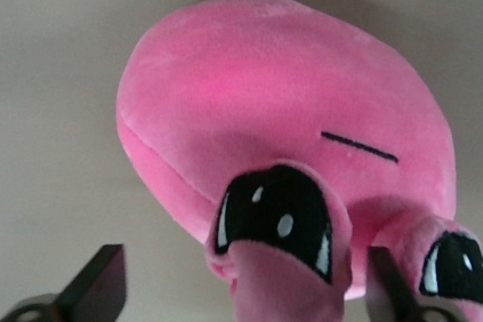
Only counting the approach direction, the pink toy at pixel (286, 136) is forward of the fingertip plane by 1.2 cm.
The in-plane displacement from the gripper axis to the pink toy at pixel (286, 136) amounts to 1.5 cm right and 5.0 cm up.
